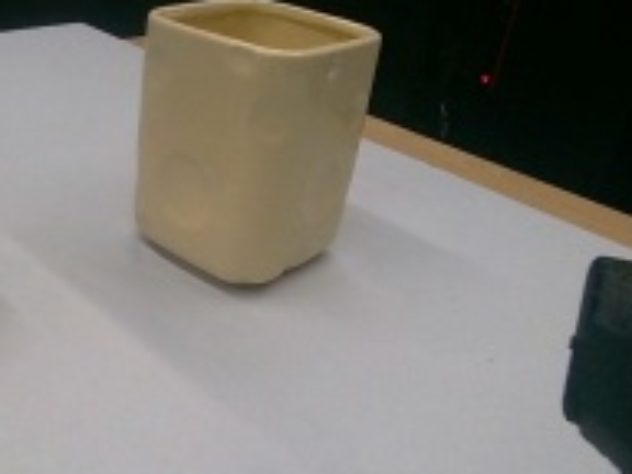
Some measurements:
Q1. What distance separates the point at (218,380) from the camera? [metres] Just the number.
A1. 0.264

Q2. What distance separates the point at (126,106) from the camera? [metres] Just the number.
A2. 0.500

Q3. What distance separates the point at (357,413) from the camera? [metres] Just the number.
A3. 0.265

